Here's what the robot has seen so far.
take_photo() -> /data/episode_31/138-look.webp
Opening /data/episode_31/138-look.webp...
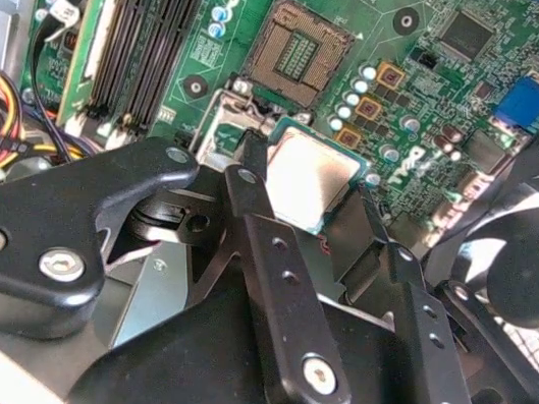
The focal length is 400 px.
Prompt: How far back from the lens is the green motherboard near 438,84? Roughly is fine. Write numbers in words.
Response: Twenty centimetres

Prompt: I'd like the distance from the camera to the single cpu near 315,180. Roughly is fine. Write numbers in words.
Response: Fifteen centimetres

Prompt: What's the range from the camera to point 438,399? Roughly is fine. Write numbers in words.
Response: Seven centimetres

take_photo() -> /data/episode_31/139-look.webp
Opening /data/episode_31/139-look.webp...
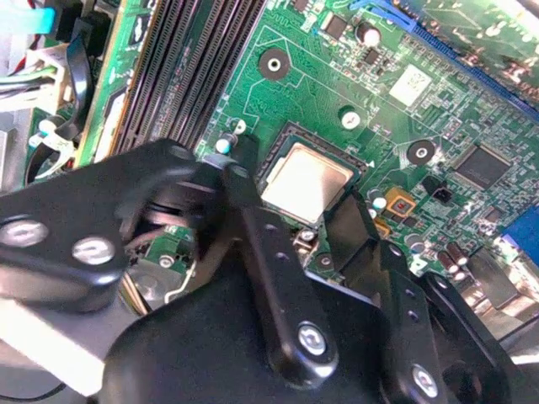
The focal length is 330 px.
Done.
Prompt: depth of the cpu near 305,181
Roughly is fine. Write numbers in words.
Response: Fifteen centimetres

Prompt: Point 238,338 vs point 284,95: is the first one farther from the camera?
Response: No

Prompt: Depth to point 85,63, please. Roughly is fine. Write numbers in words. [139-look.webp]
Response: Ten centimetres

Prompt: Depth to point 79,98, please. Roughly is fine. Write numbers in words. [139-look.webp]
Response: Ten centimetres

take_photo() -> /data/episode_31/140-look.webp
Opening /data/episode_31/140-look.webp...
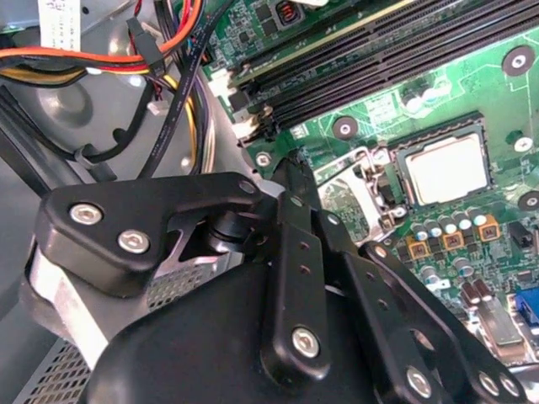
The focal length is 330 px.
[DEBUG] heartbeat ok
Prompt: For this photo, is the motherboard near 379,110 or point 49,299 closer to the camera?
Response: Point 49,299

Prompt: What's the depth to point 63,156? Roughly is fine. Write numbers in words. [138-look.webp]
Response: Twenty-one centimetres

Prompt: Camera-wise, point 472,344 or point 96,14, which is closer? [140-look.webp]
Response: Point 472,344

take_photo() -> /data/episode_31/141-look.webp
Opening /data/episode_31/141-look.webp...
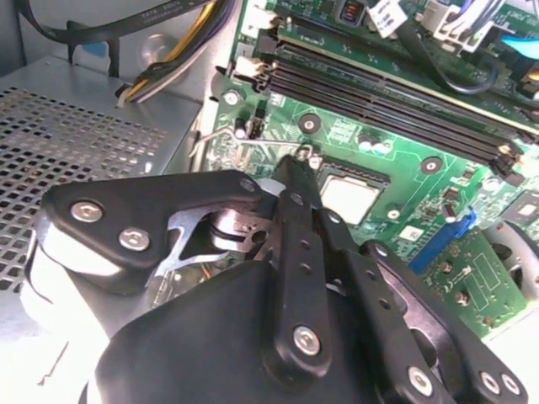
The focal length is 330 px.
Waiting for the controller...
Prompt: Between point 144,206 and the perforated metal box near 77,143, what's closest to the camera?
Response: Point 144,206

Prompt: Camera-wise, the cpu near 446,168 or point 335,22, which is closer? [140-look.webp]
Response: Point 335,22

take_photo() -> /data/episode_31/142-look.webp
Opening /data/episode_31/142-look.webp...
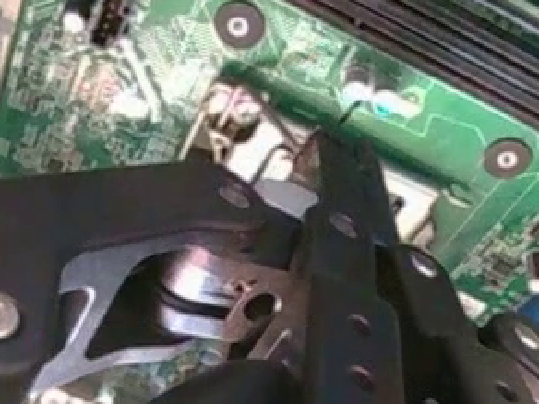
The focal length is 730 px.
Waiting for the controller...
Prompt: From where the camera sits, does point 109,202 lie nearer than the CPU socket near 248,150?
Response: Yes

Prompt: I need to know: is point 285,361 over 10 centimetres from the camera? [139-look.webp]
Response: No

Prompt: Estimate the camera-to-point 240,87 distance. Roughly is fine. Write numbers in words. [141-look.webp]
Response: Seventeen centimetres

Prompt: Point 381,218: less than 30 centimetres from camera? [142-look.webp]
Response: Yes

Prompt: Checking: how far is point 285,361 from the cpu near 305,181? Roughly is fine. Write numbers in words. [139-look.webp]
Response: Ten centimetres

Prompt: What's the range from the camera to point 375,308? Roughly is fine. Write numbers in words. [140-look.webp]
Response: Eight centimetres

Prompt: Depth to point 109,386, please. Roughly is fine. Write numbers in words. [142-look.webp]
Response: Twenty-seven centimetres

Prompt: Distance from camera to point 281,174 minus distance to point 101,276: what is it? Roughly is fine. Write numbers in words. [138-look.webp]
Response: Eight centimetres

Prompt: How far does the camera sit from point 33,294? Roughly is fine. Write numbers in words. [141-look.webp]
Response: Seven centimetres

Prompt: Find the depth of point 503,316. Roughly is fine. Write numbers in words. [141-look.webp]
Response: Sixteen centimetres

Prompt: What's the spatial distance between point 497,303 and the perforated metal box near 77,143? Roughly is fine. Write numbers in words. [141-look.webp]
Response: Twenty-one centimetres

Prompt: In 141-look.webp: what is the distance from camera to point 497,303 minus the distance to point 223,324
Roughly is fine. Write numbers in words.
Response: Ten centimetres

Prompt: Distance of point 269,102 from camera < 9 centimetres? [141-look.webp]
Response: No

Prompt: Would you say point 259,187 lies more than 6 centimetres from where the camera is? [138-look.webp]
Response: Yes

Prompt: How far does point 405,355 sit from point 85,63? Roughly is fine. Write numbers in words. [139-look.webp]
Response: Twelve centimetres

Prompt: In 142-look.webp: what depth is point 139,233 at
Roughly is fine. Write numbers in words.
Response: Nine centimetres

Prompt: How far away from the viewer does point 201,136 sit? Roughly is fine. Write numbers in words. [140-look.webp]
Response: Sixteen centimetres

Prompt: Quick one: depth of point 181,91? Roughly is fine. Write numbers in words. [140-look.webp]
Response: Fifteen centimetres

